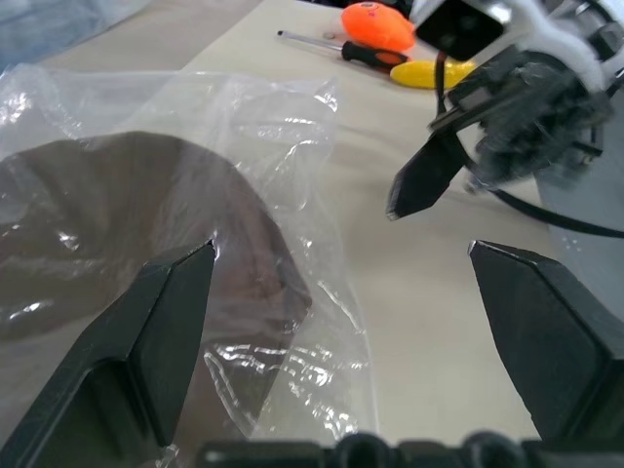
[INFO] straight-line distance the spot at pixel [247, 41] to the spot at pixel [552, 347] (meters): 0.468
[INFO] foreground pick, the spot at pixel [546, 315] vs the spot at pixel [381, 392]: spot at pixel [546, 315]
[INFO] the spot at pixel [546, 315] / the spot at pixel [605, 60] distance (meters): 0.194
[INFO] nearer item, the spot at pixel [576, 350] vs the spot at pixel [247, 41]: spot at pixel [576, 350]
[INFO] the spot at pixel [381, 392]–the spot at pixel [575, 392] distance (meters): 0.126
[INFO] closer one (the spot at pixel [605, 60], the spot at pixel [552, 347]): spot at pixel [552, 347]
[INFO] camera range to the spot at pixel [575, 392] (meters): 0.064
